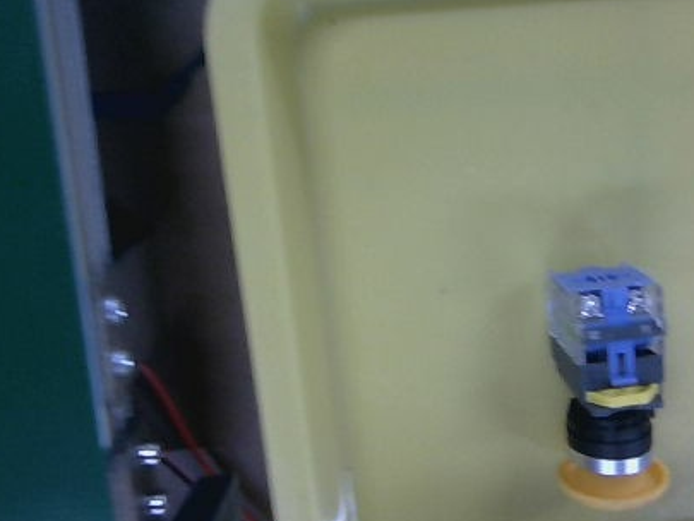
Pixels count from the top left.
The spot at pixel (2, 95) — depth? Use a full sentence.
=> The distance from the camera to the spot at pixel (2, 95) is 19.0 centimeters.
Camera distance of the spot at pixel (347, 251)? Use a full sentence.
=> The photo places the spot at pixel (347, 251) at a depth of 27.2 centimeters.
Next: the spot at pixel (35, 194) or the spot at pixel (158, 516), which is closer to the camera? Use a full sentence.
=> Measured from the camera, the closer of the spot at pixel (35, 194) and the spot at pixel (158, 516) is the spot at pixel (35, 194).
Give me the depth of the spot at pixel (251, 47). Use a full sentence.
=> Measured from the camera, the spot at pixel (251, 47) is 22.9 centimeters away.
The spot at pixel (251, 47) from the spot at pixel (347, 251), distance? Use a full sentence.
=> The actual distance between the spot at pixel (251, 47) and the spot at pixel (347, 251) is close to 7.8 centimeters.
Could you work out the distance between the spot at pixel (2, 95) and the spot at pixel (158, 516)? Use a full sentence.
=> As the crow flies, the spot at pixel (2, 95) to the spot at pixel (158, 516) is 12.0 centimeters.
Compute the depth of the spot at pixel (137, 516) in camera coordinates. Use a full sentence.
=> The spot at pixel (137, 516) lies at roughly 22.2 centimeters from the camera.
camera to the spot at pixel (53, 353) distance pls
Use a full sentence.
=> The distance between the camera and the spot at pixel (53, 353) comes out to 20.5 centimeters.
